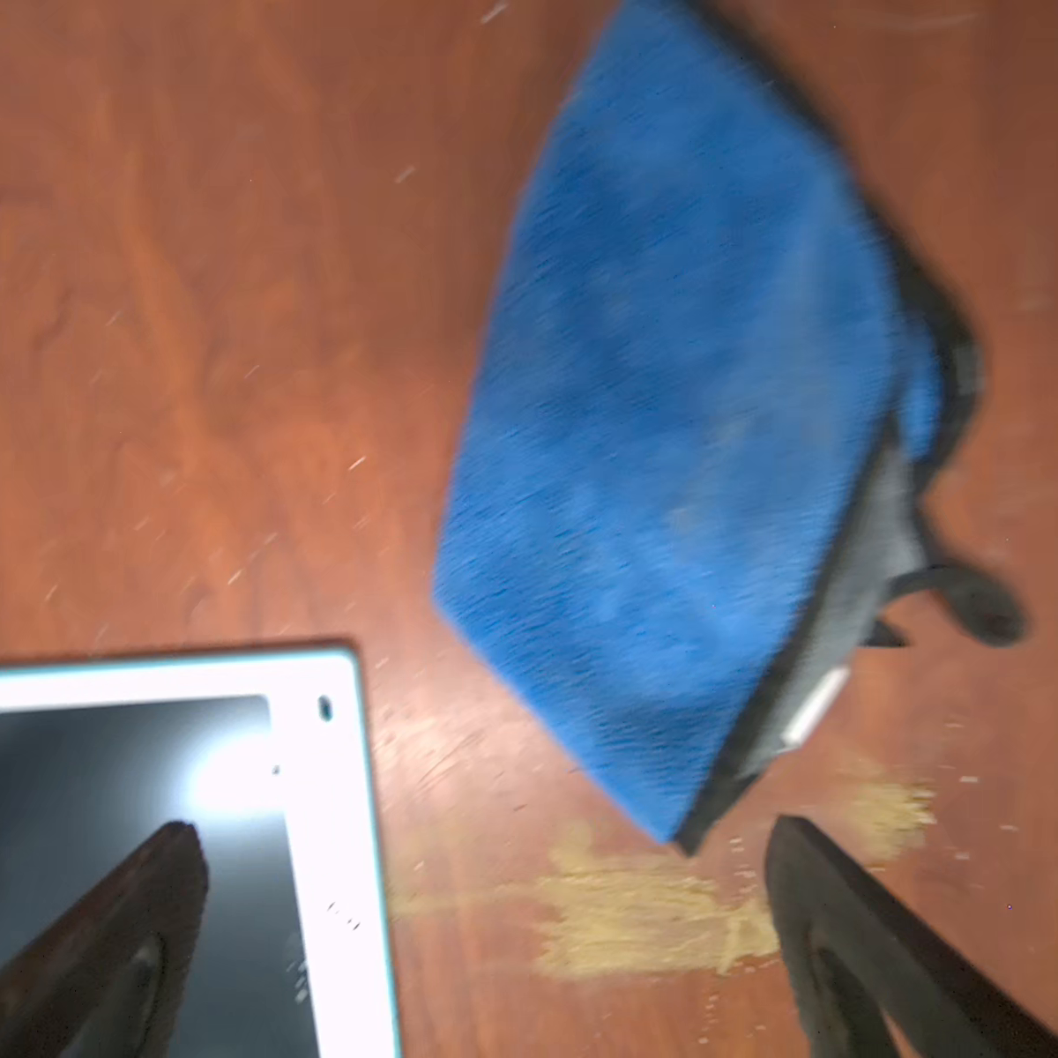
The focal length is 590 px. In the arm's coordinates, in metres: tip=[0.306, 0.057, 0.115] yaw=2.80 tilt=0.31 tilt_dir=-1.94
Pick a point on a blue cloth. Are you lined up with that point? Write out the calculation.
Blue cloth: pixel (669, 442)
Spot straight below the gripper: (493, 669)
Gap right in the image ≈ 0.043 m
Gap up in the image ≈ 0.060 m
Image right, in the arm's axes = (cos(yaw), sin(yaw)) = (cos(2.80), sin(2.80)) = (-0.942, 0.335)
Image up, in the arm's axes = (-sin(yaw), cos(yaw)) = (-0.335, -0.942)
Move = gap right × image right + gap up × image up = 0.043 × (-0.942, 0.335) + 0.060 × (-0.335, -0.942) = (-0.061, -0.042) m
New position = tip + move = (0.306, 0.057) + (-0.061, -0.042) = (0.245, 0.015) m
Length of the move = √((-0.061)² + (-0.042)²) = 0.074 m
Lined up (within 0.02 m)? 0.074 ≥ 0.02, so no
